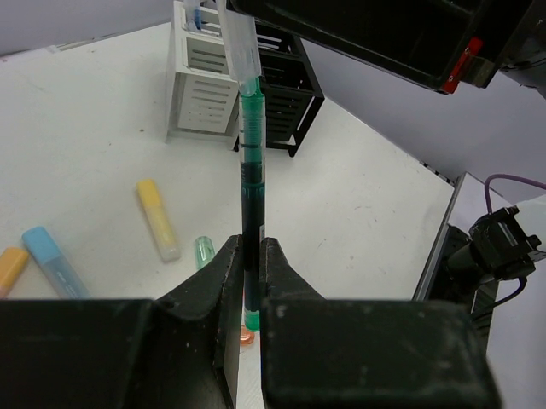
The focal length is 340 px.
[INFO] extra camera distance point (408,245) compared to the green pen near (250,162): 43 cm.
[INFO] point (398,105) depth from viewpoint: 73 cm.
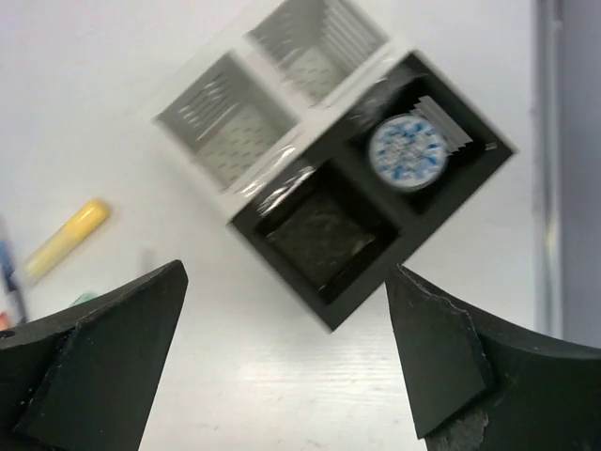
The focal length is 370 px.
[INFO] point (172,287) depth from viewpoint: 14 cm.
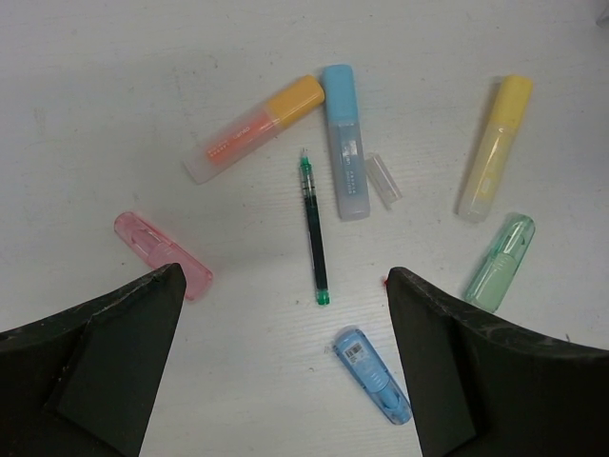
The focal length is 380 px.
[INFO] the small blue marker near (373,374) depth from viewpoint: 29 cm.
